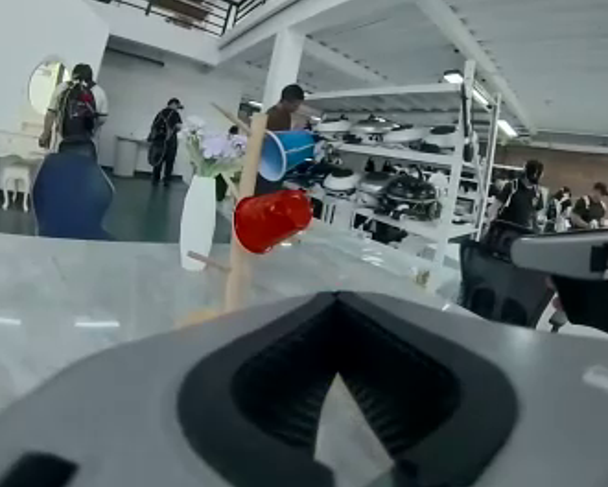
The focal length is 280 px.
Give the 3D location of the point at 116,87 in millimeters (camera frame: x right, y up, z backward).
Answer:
(-3467, 2538, -4003)

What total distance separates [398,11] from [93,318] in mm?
3161

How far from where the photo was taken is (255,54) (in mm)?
3480

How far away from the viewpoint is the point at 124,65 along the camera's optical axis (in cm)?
389.1

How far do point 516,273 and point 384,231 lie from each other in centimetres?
236.9

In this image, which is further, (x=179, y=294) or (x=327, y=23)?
(x=327, y=23)

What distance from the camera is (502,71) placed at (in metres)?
2.597

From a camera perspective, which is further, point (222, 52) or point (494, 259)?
point (222, 52)

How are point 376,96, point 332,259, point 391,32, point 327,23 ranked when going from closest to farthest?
point 332,259, point 376,96, point 327,23, point 391,32

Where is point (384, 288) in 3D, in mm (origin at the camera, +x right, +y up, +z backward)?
(205, -123, -729)

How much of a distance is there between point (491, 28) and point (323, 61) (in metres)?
2.273

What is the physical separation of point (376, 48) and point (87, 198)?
3.601 meters

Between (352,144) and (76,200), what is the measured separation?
1814 millimetres

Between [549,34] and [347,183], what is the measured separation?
2545mm

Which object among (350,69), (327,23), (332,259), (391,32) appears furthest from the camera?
(350,69)

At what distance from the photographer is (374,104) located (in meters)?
2.130

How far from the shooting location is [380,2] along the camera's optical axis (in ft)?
5.316

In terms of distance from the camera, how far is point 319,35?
9.564 feet

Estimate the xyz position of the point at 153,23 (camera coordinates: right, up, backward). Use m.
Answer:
(-2.542, 3.291, -3.253)

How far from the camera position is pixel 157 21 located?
10.744ft

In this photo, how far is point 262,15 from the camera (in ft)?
8.661

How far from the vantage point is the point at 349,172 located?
2.164m
